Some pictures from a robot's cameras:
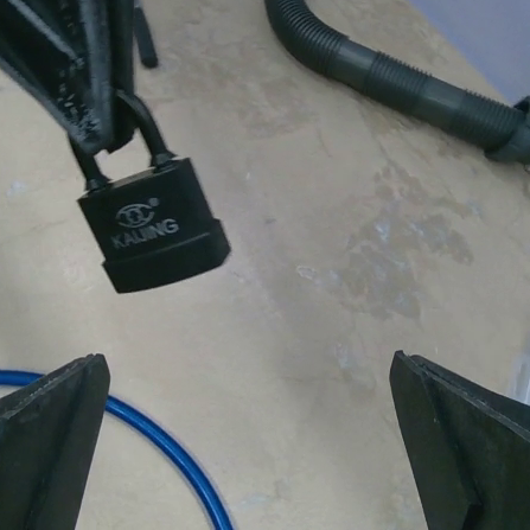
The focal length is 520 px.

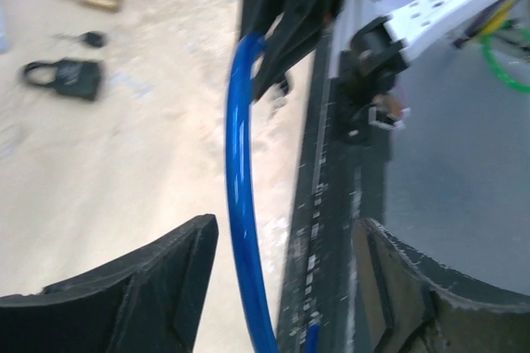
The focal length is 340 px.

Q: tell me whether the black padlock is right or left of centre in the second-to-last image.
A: left
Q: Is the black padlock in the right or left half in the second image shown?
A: left
